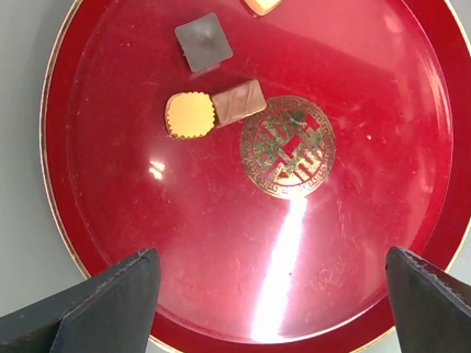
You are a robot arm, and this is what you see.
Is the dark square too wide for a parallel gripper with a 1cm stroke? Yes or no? Yes
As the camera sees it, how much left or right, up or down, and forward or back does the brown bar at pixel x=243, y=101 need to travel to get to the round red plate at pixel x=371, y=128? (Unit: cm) Right: 9.1cm, down: 0.8cm, forward: 4.9cm
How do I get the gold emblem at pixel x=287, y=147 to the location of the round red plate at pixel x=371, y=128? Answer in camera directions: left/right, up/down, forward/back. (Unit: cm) Right: 6.3cm, up: 1.6cm, forward: 2.1cm
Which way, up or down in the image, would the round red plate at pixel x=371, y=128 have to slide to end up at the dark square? Up
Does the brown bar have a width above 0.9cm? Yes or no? Yes
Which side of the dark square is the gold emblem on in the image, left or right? Right
